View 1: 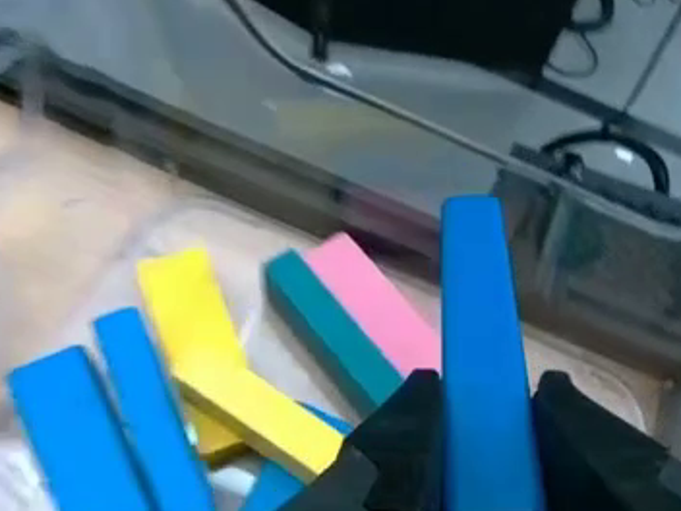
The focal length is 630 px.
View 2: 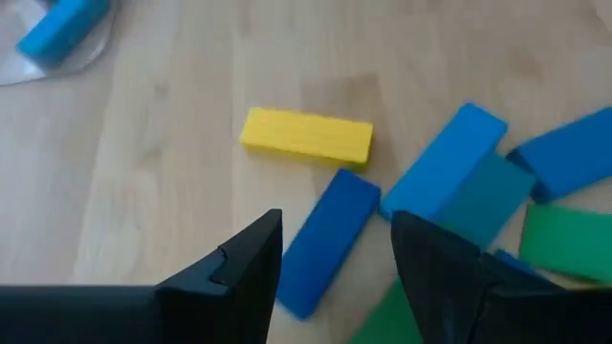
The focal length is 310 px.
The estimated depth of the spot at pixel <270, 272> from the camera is 8.6 cm.
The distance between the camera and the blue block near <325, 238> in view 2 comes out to 14.8 cm.
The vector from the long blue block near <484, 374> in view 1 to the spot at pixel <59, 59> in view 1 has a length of 25.1 cm.
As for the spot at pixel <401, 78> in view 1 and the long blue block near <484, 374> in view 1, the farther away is the spot at pixel <401, 78> in view 1.
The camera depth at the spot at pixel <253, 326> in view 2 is 7.3 cm.
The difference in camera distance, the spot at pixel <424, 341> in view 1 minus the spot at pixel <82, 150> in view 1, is -4.8 cm.
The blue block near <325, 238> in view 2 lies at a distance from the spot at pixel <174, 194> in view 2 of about 9.5 cm.
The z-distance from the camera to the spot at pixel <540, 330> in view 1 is 26.1 cm.
